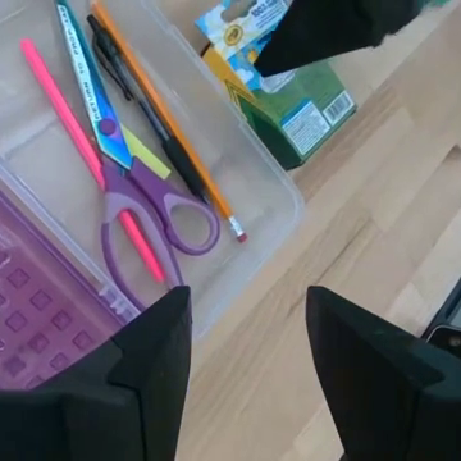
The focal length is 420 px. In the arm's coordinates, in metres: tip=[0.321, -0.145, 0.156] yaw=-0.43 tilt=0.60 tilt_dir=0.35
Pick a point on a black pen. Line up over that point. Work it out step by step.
Black pen: pixel (121, 78)
Spot straight below the gripper: (121, 281)
Error right in the image ~ 0.000 m
Error up in the image ~ 0.124 m
Image right, in the arm's axes = (cos(yaw), sin(yaw)) = (cos(-0.43), sin(-0.43)) = (0.909, -0.417)
Image up, in the arm's axes = (-sin(yaw), cos(yaw)) = (0.417, 0.909)
Move = error right * image right + error up * image up = 0.000 * (0.909, -0.417) + 0.124 * (0.417, 0.909) = (0.052, 0.113) m
Target = tip + move = (0.321, -0.145) + (0.052, 0.113) = (0.373, -0.032) m
Distance to move = sqrt(0.052**2 + 0.113**2) = 0.124 m
Already lined up (within 0.02 m)? 0.124 >= 0.02, so no
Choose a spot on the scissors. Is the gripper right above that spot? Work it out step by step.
Scissors: pixel (121, 192)
Spot straight below the gripper: (121, 281)
Error right in the image ~ -0.002 m
Error up in the image ~ 0.051 m
Image right, in the arm's axes = (cos(yaw), sin(yaw)) = (cos(-0.43), sin(-0.43)) = (0.909, -0.417)
Image up, in the arm's axes = (-sin(yaw), cos(yaw)) = (0.417, 0.909)
Move = error right * image right + error up * image up = -0.002 * (0.909, -0.417) + 0.051 * (0.417, 0.909) = (0.019, 0.047) m
Target = tip + move = (0.321, -0.145) + (0.019, 0.047) = (0.340, -0.098) m
Distance to move = sqrt(0.019**2 + 0.047**2) = 0.051 m
Lined up (within 0.02 m)? 0.051 >= 0.02, so no
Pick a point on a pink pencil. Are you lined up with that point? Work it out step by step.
Pink pencil: pixel (77, 135)
Spot straight below the gripper: (121, 281)
Error right in the image ~ -0.026 m
Error up in the image ~ 0.085 m
Image right, in the arm's axes = (cos(yaw), sin(yaw)) = (cos(-0.43), sin(-0.43)) = (0.909, -0.417)
Image up, in the arm's axes = (-sin(yaw), cos(yaw)) = (0.417, 0.909)
Move = error right * image right + error up * image up = -0.026 * (0.909, -0.417) + 0.085 * (0.417, 0.909) = (0.012, 0.088) m
Target = tip + move = (0.321, -0.145) + (0.012, 0.088) = (0.333, -0.057) m
Distance to move = sqrt(0.012**2 + 0.088**2) = 0.089 m
Lined up (within 0.02 m)? 0.089 >= 0.02, so no
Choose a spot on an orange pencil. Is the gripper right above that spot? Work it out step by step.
Orange pencil: pixel (186, 145)
Spot straight below the gripper: (121, 281)
Error right in the image ~ 0.043 m
Error up in the image ~ 0.087 m
Image right, in the arm's axes = (cos(yaw), sin(yaw)) = (cos(-0.43), sin(-0.43)) = (0.909, -0.417)
Image up, in the arm's axes = (-sin(yaw), cos(yaw)) = (0.417, 0.909)
Move = error right * image right + error up * image up = 0.043 * (0.909, -0.417) + 0.087 * (0.417, 0.909) = (0.075, 0.061) m
Target = tip + move = (0.321, -0.145) + (0.075, 0.061) = (0.396, -0.084) m
Distance to move = sqrt(0.075**2 + 0.061**2) = 0.097 m
Lined up (within 0.02 m)? 0.097 >= 0.02, so no
